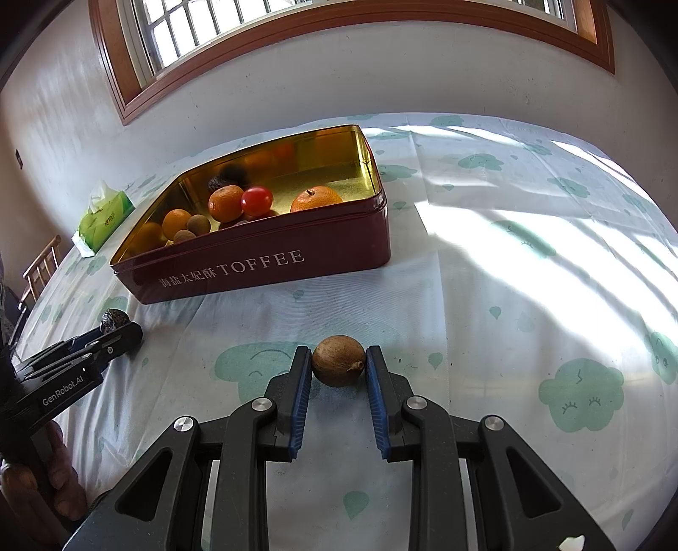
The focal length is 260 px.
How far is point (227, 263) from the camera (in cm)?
16.2
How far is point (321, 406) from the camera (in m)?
0.118
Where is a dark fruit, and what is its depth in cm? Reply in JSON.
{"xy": [113, 319], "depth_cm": 15.6}
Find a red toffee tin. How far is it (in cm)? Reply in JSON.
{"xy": [254, 271], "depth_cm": 16.8}
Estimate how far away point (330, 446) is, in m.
0.104
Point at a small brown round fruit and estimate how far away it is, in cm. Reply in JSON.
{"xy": [338, 360], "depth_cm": 10.9}
